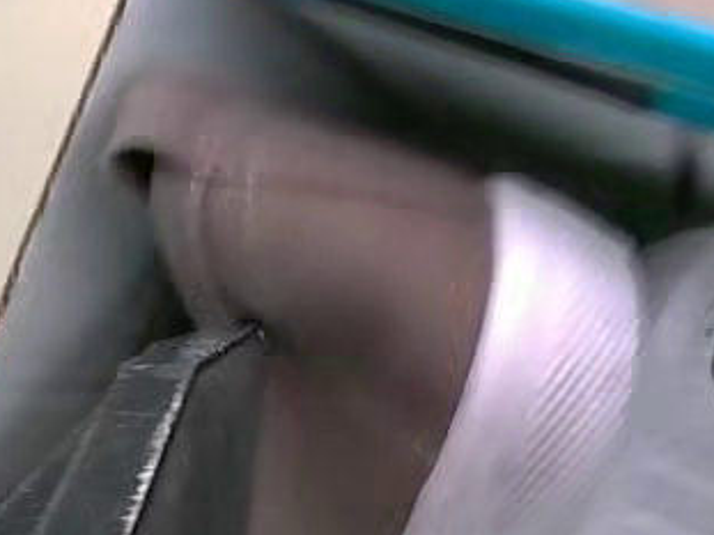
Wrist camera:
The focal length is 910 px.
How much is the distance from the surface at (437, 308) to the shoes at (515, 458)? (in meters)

0.021 m

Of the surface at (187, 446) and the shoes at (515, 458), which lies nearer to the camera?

The surface at (187, 446)

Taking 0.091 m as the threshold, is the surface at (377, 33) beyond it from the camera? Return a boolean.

True

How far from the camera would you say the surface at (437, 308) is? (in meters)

0.104 m

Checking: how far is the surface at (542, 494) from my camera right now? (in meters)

0.109 m

